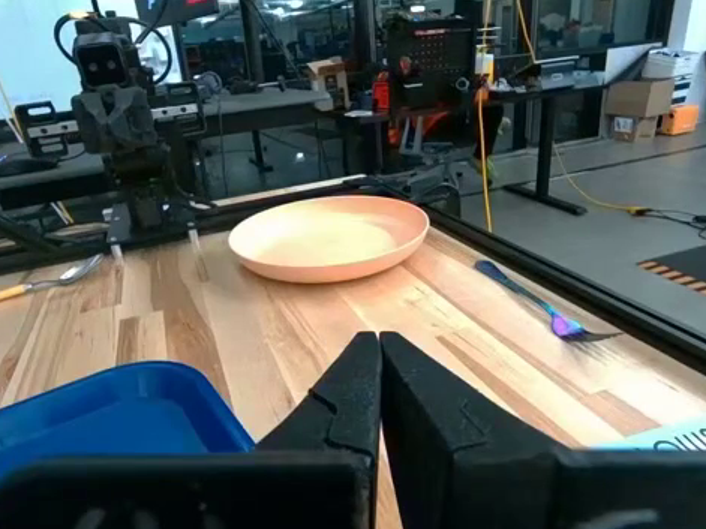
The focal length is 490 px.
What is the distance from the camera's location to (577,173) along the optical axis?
4361mm

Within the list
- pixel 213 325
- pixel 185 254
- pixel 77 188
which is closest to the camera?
pixel 213 325

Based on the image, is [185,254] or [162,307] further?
[185,254]

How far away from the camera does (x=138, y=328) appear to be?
0.48 metres

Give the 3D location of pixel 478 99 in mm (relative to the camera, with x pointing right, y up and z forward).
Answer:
(714, 940, 2807)

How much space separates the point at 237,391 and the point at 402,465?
31.6cm

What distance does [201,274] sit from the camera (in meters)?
0.59

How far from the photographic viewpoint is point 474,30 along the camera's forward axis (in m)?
2.69

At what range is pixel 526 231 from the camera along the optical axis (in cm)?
322.9

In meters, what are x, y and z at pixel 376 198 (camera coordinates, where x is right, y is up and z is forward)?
(0.034, 0.095, 0.706)

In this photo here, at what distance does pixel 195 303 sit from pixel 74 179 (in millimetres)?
662

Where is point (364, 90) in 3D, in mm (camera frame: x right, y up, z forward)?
(71, 1087, 3053)

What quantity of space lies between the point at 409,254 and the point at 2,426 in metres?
0.41

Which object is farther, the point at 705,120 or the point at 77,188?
the point at 705,120

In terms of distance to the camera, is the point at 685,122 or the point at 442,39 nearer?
the point at 442,39

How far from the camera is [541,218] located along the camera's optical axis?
3445 millimetres

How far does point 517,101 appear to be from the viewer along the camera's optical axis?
2.86m

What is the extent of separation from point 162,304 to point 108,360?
4.18 inches

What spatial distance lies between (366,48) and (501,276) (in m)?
3.11

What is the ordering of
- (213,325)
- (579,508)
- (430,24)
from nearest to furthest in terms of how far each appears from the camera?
(579,508) < (213,325) < (430,24)

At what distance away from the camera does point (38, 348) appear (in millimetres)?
457

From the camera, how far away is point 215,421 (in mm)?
324

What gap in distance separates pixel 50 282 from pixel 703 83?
245.22 inches
